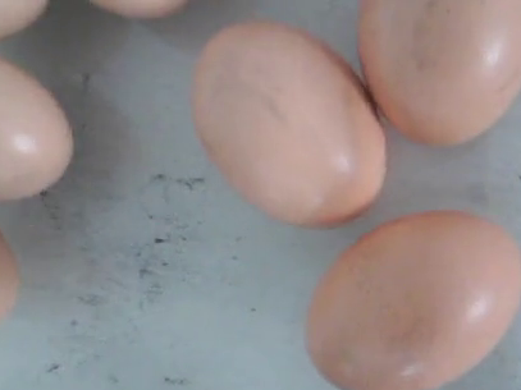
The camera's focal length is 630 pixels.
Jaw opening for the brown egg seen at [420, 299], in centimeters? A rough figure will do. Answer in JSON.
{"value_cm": 4}
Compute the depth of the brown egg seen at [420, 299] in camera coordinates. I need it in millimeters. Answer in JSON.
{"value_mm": 139}
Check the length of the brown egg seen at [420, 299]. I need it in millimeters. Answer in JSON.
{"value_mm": 53}
